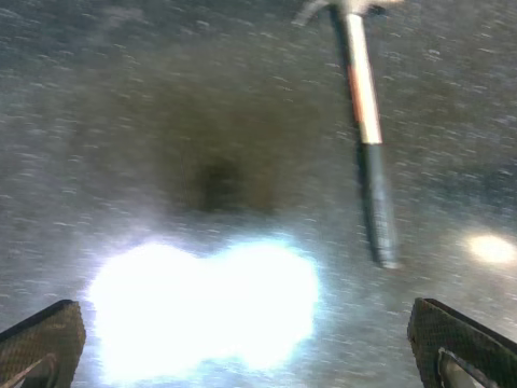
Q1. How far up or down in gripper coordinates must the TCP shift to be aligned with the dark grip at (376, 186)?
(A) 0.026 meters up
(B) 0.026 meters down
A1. (B) 0.026 meters down

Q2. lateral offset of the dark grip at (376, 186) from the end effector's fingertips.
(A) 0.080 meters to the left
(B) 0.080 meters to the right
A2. (B) 0.080 meters to the right

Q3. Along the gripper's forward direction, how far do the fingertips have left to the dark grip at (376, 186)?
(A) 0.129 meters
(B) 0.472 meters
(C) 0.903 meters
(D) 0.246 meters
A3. (A) 0.129 meters

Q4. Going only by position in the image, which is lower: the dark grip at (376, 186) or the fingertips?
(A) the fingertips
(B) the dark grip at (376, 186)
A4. (A) the fingertips

